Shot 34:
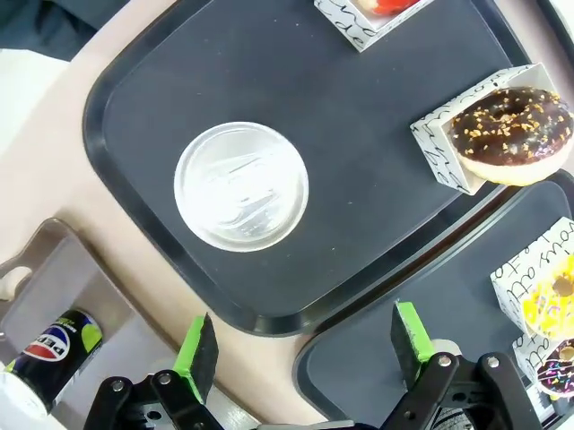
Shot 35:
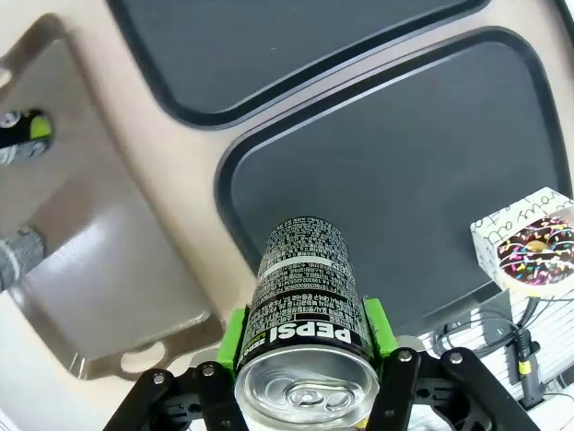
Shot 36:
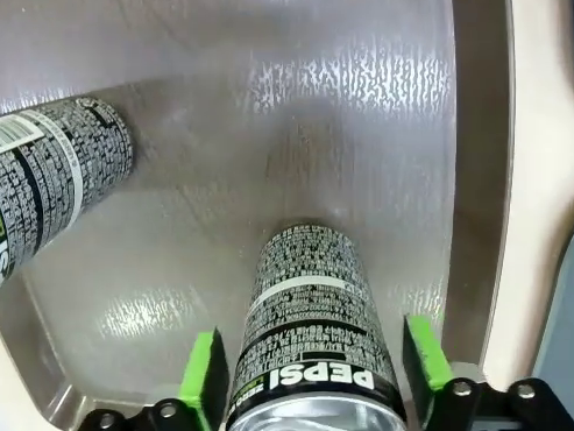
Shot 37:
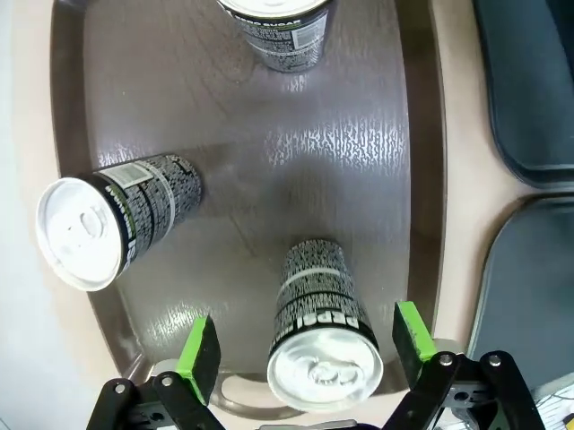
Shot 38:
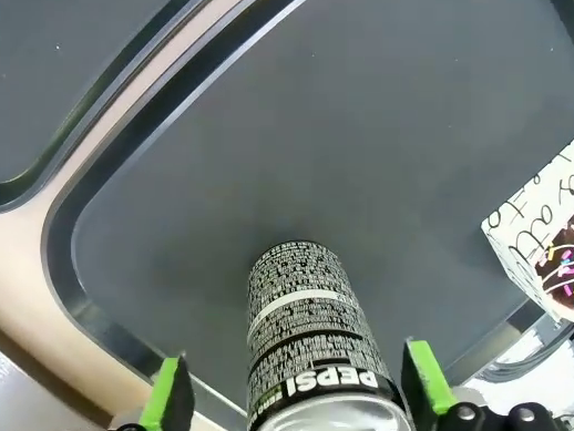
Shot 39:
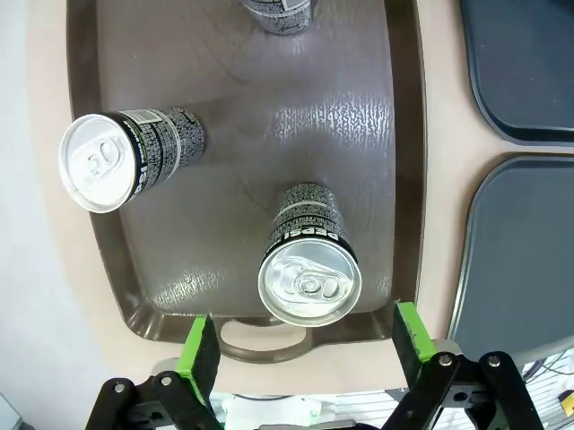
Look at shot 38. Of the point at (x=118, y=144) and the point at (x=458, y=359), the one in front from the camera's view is the point at (x=118, y=144).
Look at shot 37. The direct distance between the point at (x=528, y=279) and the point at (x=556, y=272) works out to 3.8 cm.
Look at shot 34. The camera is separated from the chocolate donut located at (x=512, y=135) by 15.0 cm.
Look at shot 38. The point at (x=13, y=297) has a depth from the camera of 20.6 cm.
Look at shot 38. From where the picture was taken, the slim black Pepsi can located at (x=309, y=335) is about 12.8 cm away.
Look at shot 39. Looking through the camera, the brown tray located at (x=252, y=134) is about 25.1 cm away.
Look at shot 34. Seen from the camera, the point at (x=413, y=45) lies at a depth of 20.6 cm.
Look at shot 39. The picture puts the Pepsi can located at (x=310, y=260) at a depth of 15.4 cm.
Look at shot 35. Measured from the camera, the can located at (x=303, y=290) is 12.6 cm away.
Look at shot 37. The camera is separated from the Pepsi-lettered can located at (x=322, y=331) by 12.7 cm.
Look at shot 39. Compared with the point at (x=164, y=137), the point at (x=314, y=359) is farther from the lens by 15.4 cm.
